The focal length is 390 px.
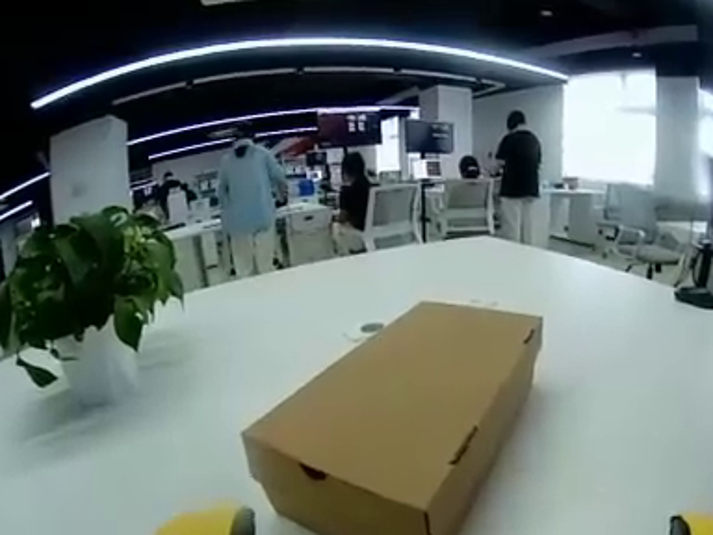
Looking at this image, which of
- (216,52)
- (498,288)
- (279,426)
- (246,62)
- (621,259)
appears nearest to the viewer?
(279,426)

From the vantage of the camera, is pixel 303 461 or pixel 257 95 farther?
pixel 257 95

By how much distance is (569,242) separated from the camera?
4330 millimetres

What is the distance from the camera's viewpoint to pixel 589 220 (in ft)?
13.358

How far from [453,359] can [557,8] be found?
4.314m

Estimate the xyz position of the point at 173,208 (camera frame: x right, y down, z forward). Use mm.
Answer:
(-2558, -877, 4971)

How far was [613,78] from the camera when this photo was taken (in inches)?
152.82

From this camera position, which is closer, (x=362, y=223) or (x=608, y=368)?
(x=608, y=368)

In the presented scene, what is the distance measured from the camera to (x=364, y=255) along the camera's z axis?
3.951ft

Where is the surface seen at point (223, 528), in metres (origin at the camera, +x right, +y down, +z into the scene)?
(-0.043, 0.069, 0.089)

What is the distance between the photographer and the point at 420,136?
3.700 meters

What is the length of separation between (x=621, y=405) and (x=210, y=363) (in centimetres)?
60.3

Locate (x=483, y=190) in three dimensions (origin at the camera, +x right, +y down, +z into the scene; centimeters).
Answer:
(108.6, -70.5, 330.1)

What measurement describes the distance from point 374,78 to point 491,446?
6203 millimetres

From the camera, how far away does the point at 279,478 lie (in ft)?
0.832

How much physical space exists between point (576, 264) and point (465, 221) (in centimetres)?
249.7

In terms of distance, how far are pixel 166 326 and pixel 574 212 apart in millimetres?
4668

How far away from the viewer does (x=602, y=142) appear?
417.7 cm

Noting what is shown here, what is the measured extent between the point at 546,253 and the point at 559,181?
14.649 feet

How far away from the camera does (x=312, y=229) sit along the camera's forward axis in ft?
10.492

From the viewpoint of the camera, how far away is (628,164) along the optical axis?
12.652 feet

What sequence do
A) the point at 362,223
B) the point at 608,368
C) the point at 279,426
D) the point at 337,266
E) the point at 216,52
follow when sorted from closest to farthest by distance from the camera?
the point at 279,426 → the point at 608,368 → the point at 337,266 → the point at 362,223 → the point at 216,52

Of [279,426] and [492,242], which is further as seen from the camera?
[492,242]
